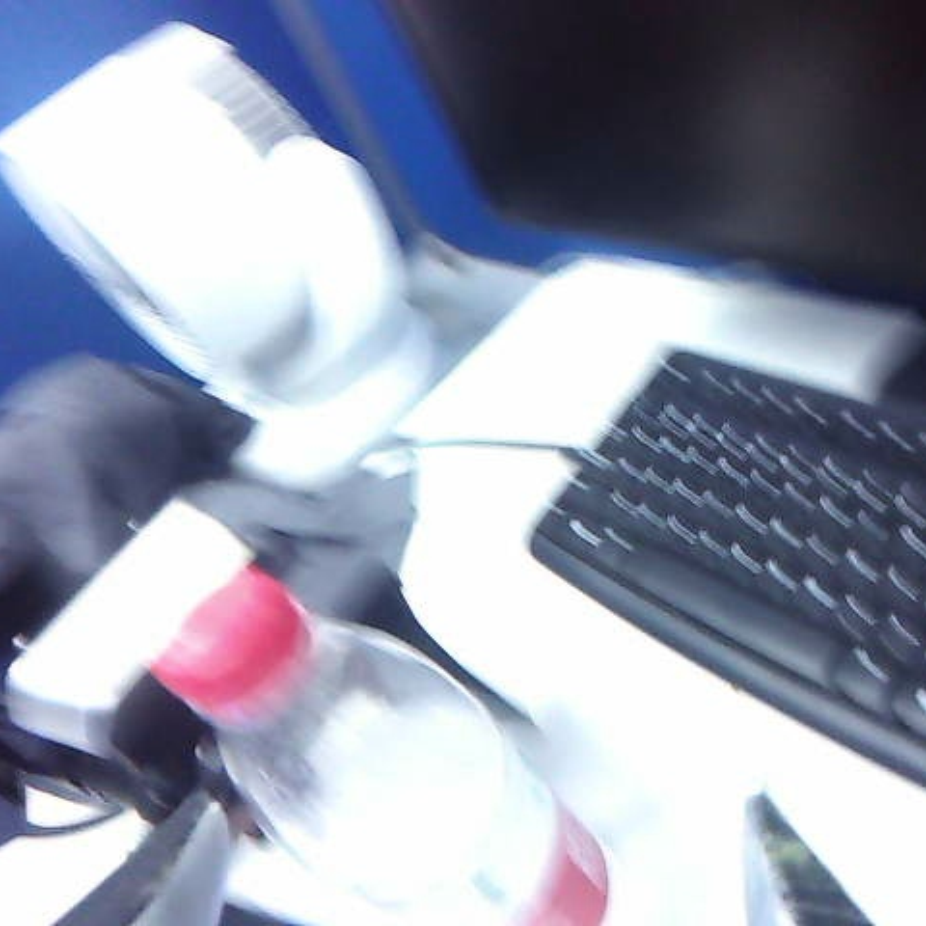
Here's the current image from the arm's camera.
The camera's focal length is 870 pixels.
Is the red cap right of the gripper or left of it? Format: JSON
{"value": "left"}
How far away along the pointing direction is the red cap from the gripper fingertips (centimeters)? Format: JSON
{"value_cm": 8.5}
